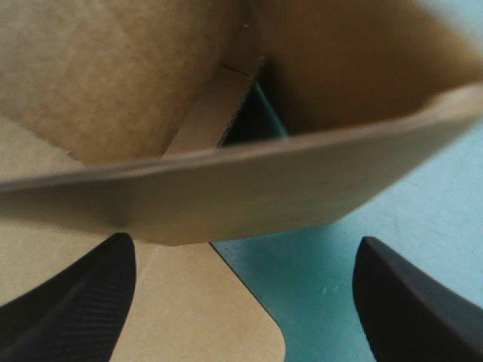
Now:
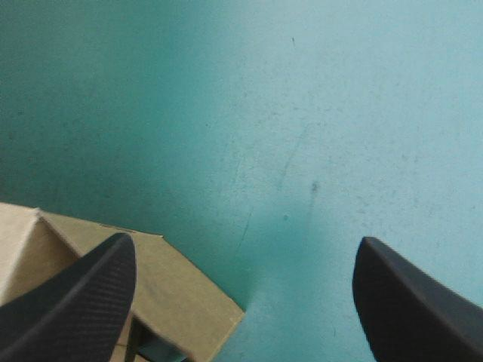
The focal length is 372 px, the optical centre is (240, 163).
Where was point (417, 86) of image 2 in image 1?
out of view
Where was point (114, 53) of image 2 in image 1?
out of view
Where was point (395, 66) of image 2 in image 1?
out of view
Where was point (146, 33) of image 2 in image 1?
out of view
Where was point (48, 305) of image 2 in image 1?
on the gripper
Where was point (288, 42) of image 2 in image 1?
out of view
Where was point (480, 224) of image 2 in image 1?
out of view
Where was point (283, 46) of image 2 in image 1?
out of view
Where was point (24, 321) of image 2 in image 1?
on the gripper
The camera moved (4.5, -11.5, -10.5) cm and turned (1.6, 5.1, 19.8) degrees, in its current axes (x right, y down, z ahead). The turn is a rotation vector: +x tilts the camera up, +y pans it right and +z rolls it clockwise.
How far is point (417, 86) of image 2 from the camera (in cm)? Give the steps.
In image 1: out of view, so can't triangulate
Depth ≈ 33.9 cm
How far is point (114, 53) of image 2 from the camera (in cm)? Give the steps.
In image 1: out of view, so can't triangulate
Depth ≈ 38.4 cm
